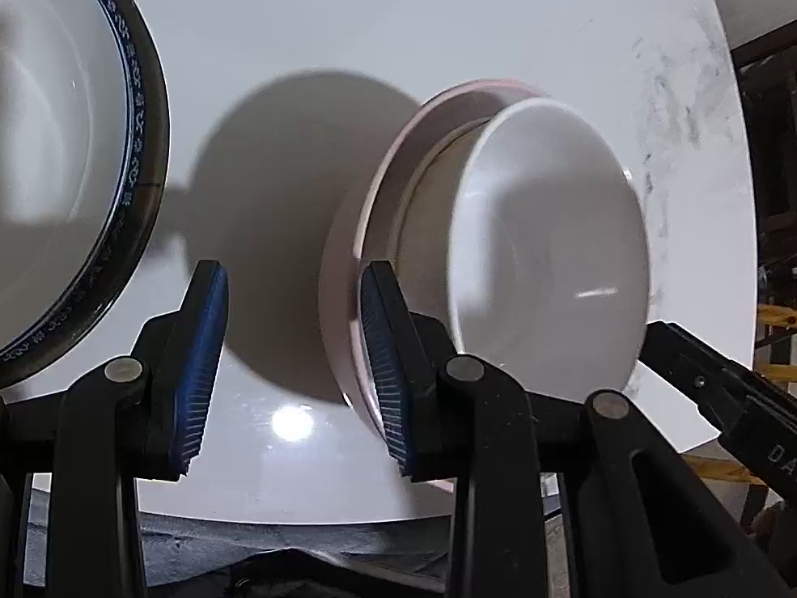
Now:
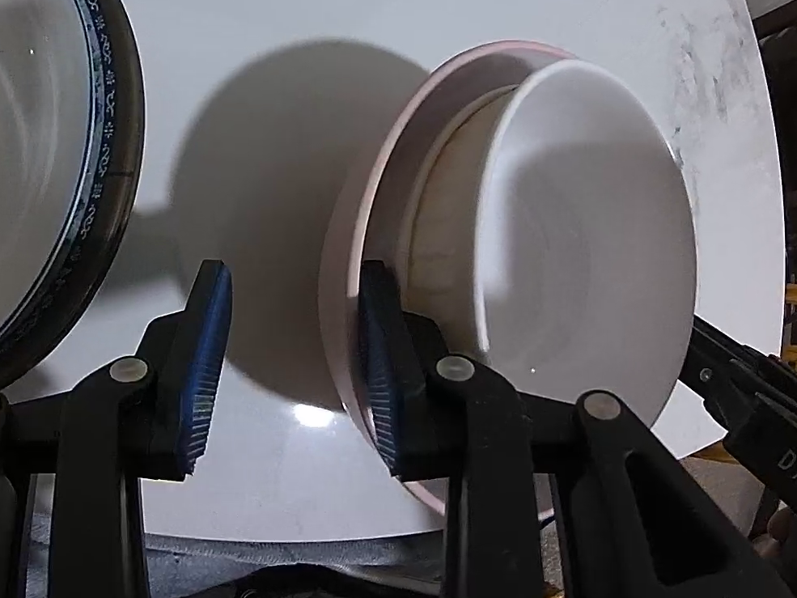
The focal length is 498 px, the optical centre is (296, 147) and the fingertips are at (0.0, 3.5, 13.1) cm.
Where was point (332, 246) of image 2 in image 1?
[332, 253]
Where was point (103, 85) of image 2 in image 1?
[133, 106]
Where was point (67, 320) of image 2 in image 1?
[95, 313]
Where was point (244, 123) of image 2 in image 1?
[252, 145]
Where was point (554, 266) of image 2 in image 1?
[525, 278]
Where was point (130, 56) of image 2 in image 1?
[157, 80]
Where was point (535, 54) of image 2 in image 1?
[509, 91]
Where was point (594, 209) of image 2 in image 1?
[560, 228]
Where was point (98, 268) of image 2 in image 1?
[125, 268]
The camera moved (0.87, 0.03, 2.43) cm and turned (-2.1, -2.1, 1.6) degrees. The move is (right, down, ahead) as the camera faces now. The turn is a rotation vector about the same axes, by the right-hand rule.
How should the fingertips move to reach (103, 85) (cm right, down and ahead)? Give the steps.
Same point in image 1: (133, 106)
Lens distortion: too large to triangulate
Estimated depth ≈ 14.7 cm
Right of the camera ≈ -6.0 cm
Down from the camera ≈ -2.0 cm
From the fingertips = (right, down, depth) - fingertips = (-6.0, -2.0, 14.7) - (0.0, 3.5, 13.1) = (-6.0, -5.5, 1.6) cm
Between the fingers? no
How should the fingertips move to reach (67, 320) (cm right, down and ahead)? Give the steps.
Same point in image 1: (95, 313)
Lens distortion: too large to triangulate
Estimated depth ≈ 13.3 cm
Right of the camera ≈ -6.9 cm
Down from the camera ≈ 5.2 cm
From the fingertips = (right, down, depth) - fingertips = (-6.9, 5.2, 13.3) - (0.0, 3.5, 13.1) = (-6.9, 1.7, 0.2) cm
Between the fingers? no
